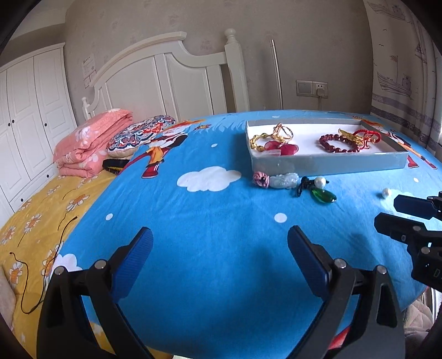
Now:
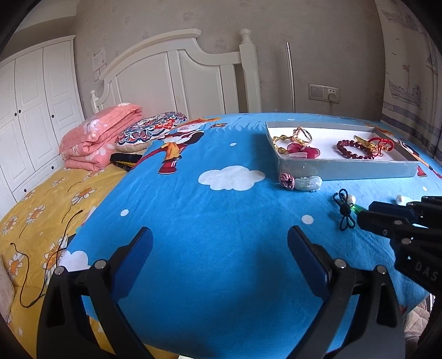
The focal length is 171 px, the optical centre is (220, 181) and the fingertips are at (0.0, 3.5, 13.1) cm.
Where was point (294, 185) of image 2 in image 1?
[268, 184]
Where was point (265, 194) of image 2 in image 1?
[238, 194]
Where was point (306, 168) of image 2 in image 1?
[281, 165]
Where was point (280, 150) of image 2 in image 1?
[258, 149]
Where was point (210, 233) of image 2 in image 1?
[182, 233]
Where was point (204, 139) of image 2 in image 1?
[187, 142]
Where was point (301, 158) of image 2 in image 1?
[274, 156]
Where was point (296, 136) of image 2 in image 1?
[276, 133]
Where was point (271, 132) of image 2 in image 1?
[251, 131]
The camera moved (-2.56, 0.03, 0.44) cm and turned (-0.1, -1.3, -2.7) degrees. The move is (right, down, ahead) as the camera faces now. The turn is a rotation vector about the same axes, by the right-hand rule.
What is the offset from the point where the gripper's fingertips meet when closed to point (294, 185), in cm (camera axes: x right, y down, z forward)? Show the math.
In image 1: (268, 184)
Lens distortion: too large to triangulate
Depth ≈ 18.4 cm
Right of the camera ≈ 8.5 cm
Down from the camera ≈ 0.5 cm
From the fingertips = (right, down, depth) - fingertips = (8.5, 0.5, 18.4) - (0.0, 3.5, 13.1) = (8.5, -3.0, 5.3) cm
Between the fingers? no
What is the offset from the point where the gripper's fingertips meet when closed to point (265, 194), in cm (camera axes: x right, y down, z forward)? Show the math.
In image 1: (238, 194)
Lens distortion: small
Without the rotation = (238, 194) rotated by (0.1, 1.3, 2.7) degrees = (241, 195)
Parallax in x = 241 - 265 = -24 px
Pixels from centre = 241 - 220 = 21 px
Depth = (focal length * move right - pixels from centre * move ahead) / parallax = (171 * (-2.56) - 21 * 0.44) / (-24) = (-437.76 - 9.24) / (-24) = -447 / (-24) = 18.6 cm
Right of the camera = (x - centre x) * depth / focal length = (265 - 220) * 18.6 / 171 = 4.9 cm
Down from the camera = (y - centre y) * depth / focal length = (194 - 181) * 18.6 / 171 = 1.4 cm
From the fingertips = (right, down, depth) - fingertips = (4.9, 1.4, 18.6) - (0.0, 3.5, 13.1) = (4.9, -2.1, 5.5) cm
Between the fingers? no
